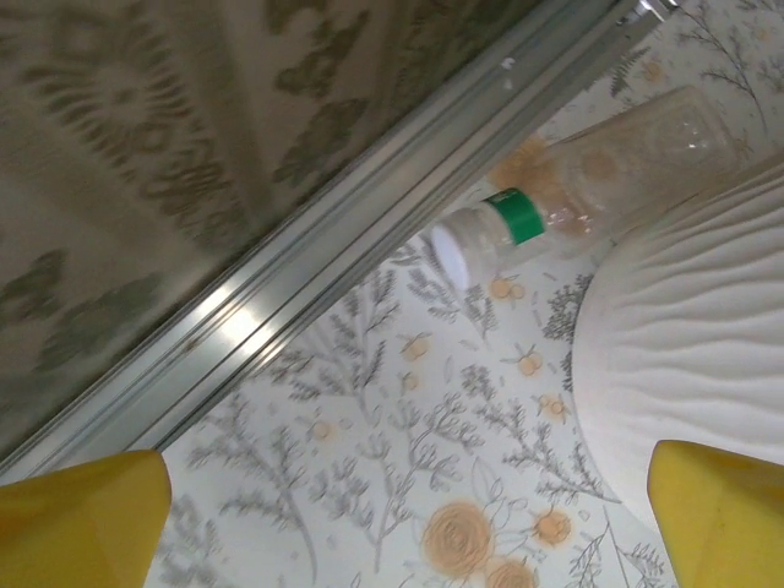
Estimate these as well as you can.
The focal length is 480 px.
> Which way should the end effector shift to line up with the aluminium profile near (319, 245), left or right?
left
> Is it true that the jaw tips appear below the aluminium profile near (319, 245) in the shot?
yes
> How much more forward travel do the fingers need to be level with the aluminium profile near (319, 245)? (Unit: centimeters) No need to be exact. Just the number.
20
